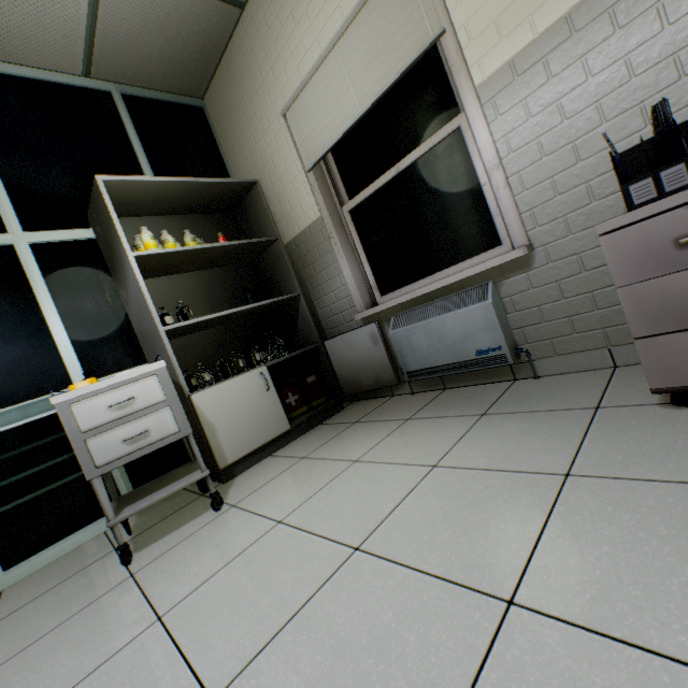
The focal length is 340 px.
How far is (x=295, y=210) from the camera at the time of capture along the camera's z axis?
3.02m

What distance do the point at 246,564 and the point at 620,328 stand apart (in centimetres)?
198

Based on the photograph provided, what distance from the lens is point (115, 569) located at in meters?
1.65

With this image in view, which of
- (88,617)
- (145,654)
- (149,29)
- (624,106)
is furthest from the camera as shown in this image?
(149,29)

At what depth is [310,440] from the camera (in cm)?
252

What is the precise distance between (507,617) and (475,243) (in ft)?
6.38

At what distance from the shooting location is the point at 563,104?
1.58m

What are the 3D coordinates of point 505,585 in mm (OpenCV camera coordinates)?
(372, 555, 792)

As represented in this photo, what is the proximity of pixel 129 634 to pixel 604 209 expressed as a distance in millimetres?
2527

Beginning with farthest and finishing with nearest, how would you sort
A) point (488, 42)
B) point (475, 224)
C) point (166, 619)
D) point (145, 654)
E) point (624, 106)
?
point (475, 224), point (488, 42), point (624, 106), point (166, 619), point (145, 654)

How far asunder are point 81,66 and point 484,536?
3993 mm

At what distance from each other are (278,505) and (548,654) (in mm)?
1248

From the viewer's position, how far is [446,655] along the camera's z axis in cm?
69

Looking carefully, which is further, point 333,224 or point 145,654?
point 333,224

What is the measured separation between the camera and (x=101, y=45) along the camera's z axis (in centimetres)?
257

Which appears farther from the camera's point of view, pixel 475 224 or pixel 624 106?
pixel 475 224

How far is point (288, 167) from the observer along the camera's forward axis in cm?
291

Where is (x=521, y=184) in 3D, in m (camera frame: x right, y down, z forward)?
(0.93, -0.83, 1.79)

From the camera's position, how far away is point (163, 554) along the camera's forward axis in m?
1.61

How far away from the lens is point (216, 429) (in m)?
2.28

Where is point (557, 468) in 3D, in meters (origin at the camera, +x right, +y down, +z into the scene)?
(0.70, 0.41, 1.13)

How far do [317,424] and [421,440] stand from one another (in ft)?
4.12

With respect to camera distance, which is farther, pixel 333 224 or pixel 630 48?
pixel 333 224
